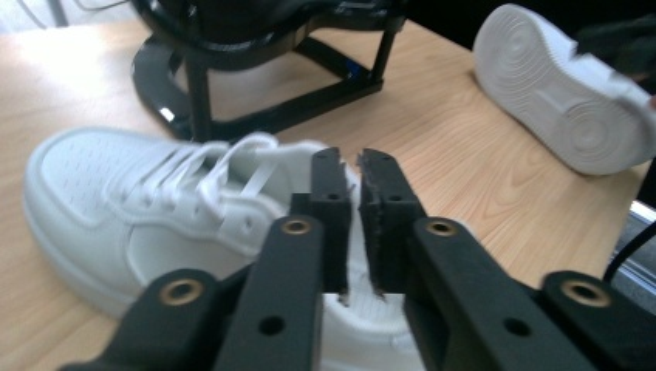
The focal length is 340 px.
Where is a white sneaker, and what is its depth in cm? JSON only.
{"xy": [577, 104], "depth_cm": 37.7}
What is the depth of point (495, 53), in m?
0.467
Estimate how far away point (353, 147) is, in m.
0.348
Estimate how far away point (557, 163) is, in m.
0.401
